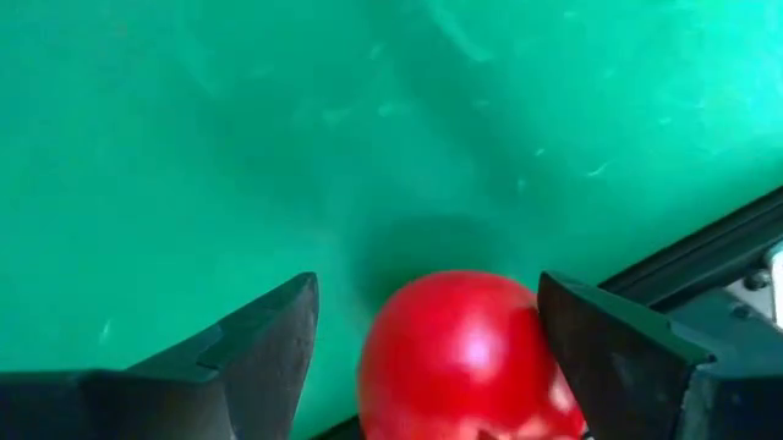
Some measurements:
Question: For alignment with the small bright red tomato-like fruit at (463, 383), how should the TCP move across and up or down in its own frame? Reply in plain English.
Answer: Aligning the claw with the small bright red tomato-like fruit at (463, 383) in the tool frame takes 5 mm to the right and 17 mm down.

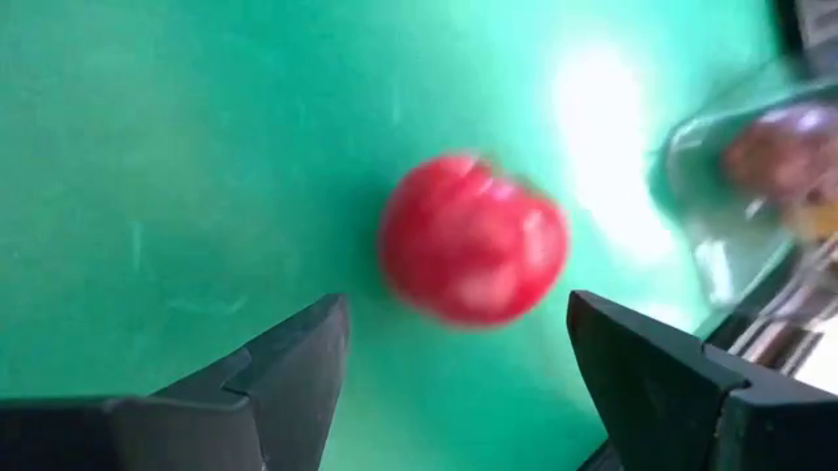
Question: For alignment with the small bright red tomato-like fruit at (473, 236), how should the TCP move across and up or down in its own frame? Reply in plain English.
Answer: Aligning the claw with the small bright red tomato-like fruit at (473, 236) in the tool frame takes 4 mm to the right and 7 mm up.

